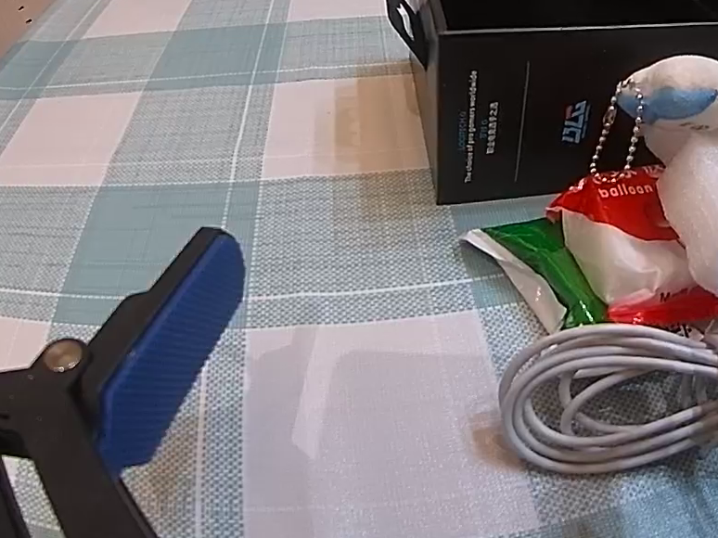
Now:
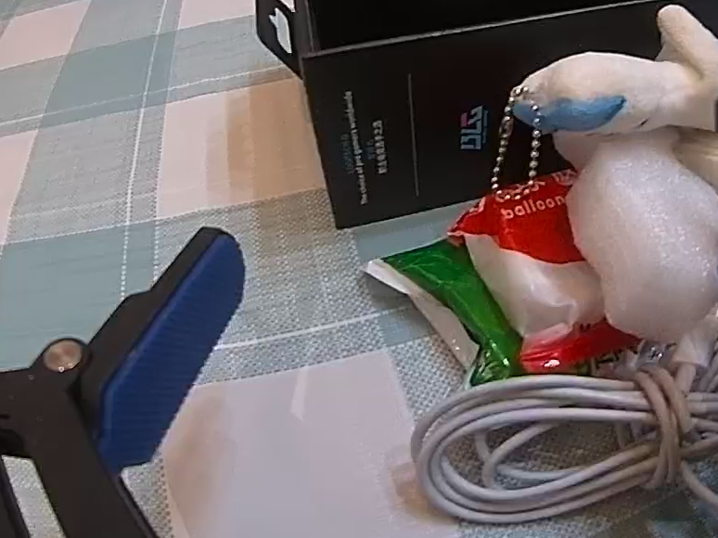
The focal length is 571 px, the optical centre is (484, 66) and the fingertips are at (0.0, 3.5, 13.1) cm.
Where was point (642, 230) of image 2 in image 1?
out of view
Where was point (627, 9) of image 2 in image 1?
out of view
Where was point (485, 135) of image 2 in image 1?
[585, 129]
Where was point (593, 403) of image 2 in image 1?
[672, 354]
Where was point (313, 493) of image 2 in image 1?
[391, 434]
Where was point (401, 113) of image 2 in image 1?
[515, 99]
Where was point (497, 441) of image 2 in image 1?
[580, 387]
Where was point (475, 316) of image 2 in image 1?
[566, 281]
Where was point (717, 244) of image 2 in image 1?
out of view
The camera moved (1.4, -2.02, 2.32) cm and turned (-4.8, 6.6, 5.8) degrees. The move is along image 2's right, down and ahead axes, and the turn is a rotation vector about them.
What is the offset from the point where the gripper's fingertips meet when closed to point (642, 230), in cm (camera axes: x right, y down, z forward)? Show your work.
In image 1: out of view, so can't triangulate
Depth: about 12.8 cm
Right of the camera: about 3.7 cm
Down from the camera: about 3.9 cm
From the fingertips = (right, down, depth) - fingertips = (3.7, 3.9, 12.8) - (0.0, 3.5, 13.1) = (3.7, 0.4, -0.3) cm
Would closing now pinch that exact spot? maybe
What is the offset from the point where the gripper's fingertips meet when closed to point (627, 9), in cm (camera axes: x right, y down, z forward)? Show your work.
In image 1: out of view, so can't triangulate
Depth: about 18.4 cm
Right of the camera = (x - centre x) * depth / focal length = (627 - 484) * 18.4 / 571 = 4.6 cm
Down from the camera = (y - centre y) * depth / focal length = (9 - 66) * 18.4 / 571 = -1.8 cm
From the fingertips = (right, down, depth) - fingertips = (4.6, -1.8, 18.4) - (0.0, 3.5, 13.1) = (4.6, -5.3, 5.3) cm
Would closing now pinch that exact spot? no
